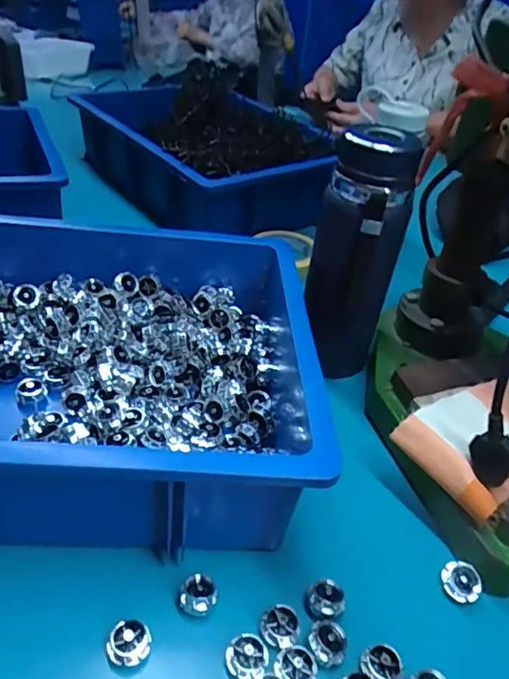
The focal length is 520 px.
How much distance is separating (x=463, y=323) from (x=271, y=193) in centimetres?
39.2

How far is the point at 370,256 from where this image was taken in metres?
0.476

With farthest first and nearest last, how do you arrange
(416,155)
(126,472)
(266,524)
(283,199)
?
(283,199), (416,155), (266,524), (126,472)

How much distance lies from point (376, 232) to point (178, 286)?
234 millimetres

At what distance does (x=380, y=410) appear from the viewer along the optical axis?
501 millimetres

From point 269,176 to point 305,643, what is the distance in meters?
0.631

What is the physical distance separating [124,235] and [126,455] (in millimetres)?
328

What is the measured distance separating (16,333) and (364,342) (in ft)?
1.196

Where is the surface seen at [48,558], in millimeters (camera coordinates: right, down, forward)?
(-147, 157, 371)

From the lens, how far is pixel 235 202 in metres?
0.786

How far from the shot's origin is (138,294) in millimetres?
558

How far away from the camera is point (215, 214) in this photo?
0.795m

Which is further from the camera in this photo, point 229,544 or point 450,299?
point 450,299

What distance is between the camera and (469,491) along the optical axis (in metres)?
0.377

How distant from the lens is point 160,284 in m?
0.587

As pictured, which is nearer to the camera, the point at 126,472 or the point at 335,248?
the point at 126,472

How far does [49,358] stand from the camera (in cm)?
49.8

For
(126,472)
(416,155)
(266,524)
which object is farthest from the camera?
(416,155)

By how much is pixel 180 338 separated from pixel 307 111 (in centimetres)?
118.4

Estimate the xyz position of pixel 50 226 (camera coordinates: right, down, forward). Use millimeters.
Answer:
(-227, -125, 574)

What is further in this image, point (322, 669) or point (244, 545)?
point (244, 545)

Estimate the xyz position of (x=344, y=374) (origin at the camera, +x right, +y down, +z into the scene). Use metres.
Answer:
(0.099, 0.039, 0.570)

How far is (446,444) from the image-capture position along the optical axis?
0.388 m
